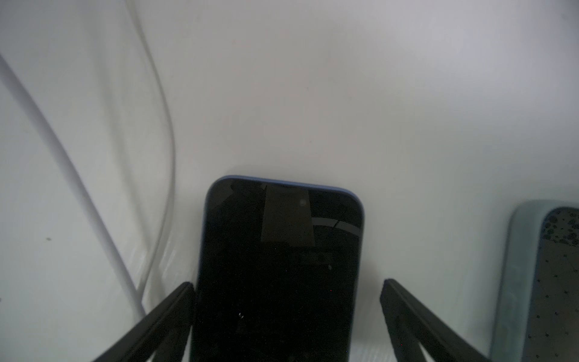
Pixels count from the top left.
Query: With 0.02 meters more along my pointing direction, would I still be short of the phone near 282,240? Reply YES or NO.
Result: NO
Query: For the gripper to line up with the phone near 282,240, what vertical move in the tool frame is needed?
Result: 0.022 meters up relative to the gripper axis.
Query: How far is the phone near 282,240 laterally from where the fingertips are?
Result: Just about 0.003 meters left.
